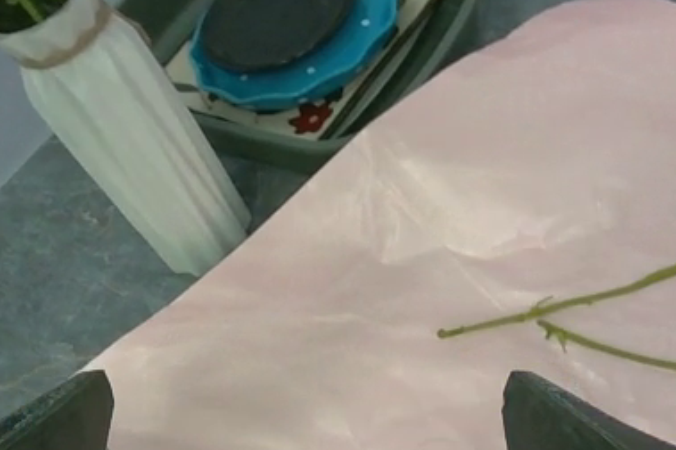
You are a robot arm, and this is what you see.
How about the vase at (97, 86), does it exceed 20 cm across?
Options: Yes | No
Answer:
No
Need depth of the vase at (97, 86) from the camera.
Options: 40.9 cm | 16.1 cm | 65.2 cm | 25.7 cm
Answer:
40.9 cm
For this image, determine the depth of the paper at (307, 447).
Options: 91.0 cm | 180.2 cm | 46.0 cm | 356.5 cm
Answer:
46.0 cm
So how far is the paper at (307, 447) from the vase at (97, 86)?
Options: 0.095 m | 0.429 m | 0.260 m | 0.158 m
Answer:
0.260 m
